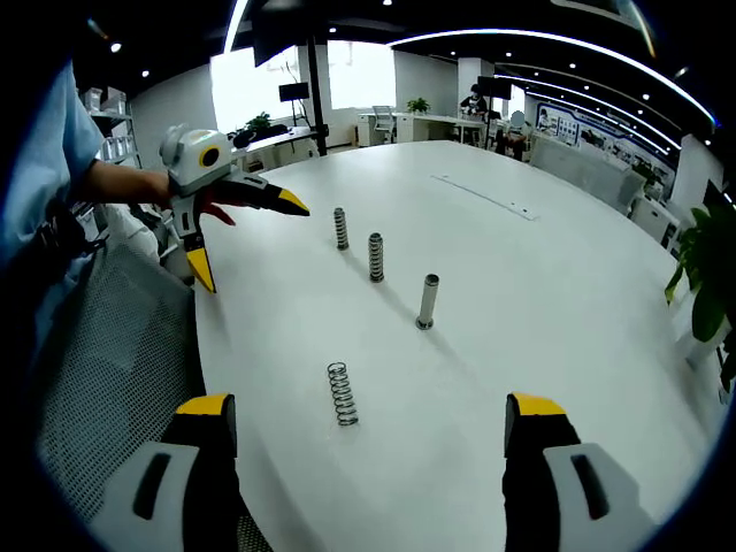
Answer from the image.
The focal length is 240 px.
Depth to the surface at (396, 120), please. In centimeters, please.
337.7 cm
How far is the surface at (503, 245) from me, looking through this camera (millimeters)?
328 mm
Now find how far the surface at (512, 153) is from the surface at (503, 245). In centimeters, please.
436.3 cm
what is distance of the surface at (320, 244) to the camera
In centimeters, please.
34.4 cm
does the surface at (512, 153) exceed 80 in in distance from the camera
yep
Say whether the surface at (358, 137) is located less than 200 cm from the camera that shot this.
nope
